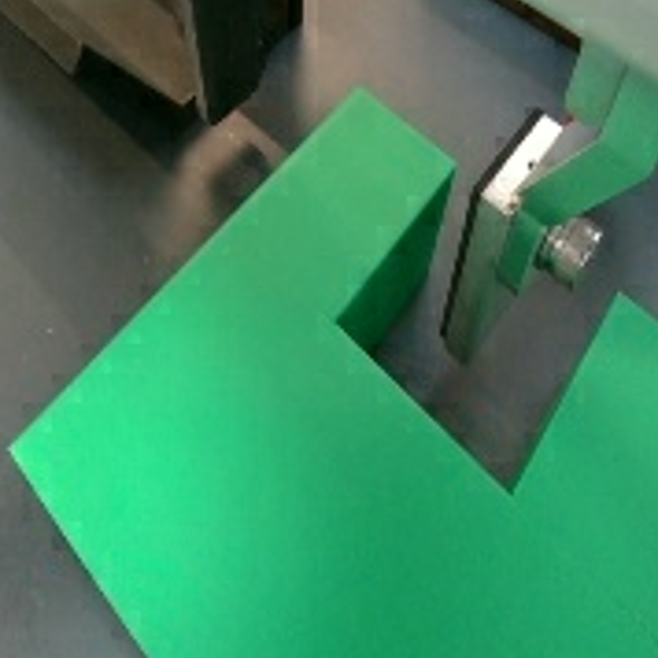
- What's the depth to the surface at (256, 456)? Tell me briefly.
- Close to 10.2 cm.
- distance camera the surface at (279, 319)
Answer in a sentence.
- It's roughly 11.4 cm from the lens.
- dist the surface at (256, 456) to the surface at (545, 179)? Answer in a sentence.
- My estimate is 6.3 cm.
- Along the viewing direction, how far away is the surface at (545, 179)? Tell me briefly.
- 10.3 cm.
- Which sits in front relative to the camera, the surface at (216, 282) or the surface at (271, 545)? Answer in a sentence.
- The closer one is the surface at (271, 545).
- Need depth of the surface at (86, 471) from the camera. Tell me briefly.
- Close to 9.8 cm.
